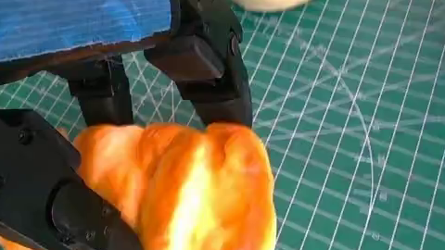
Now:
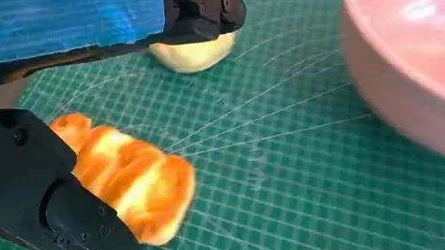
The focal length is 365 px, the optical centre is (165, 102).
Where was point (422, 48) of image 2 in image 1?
out of view
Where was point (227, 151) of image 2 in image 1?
[320, 141]
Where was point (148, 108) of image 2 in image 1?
hidden
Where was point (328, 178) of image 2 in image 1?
out of view
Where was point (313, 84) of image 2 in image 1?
out of view
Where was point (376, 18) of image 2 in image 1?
out of view
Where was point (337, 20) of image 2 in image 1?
out of view
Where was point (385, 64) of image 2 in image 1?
out of view
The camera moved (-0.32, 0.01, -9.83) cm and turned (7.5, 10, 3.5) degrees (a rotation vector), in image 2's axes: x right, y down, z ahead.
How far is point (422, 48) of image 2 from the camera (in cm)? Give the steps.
Same point in image 1: out of view, so can't triangulate
Estimated depth ≈ 28.7 cm
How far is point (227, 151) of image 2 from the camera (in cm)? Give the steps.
Same point in image 1: (320, 141)
Lens distortion: small
Corrected for the turn = (320, 141) rotated by (-7.5, -10, -3.5) degrees = (255, 179)
Parallax in x = 255 - 227 = 28 px
Pixels from centre = 255 - 165 = 90 px
Depth = (focal length × move right - pixels from centre × move ahead) / parallax = (365 × (-0.32) - 90 × (-9.83)) / 28 = (-116.8 - (-884.7)) / 28 = 767.9 / 28 = 27.4 cm
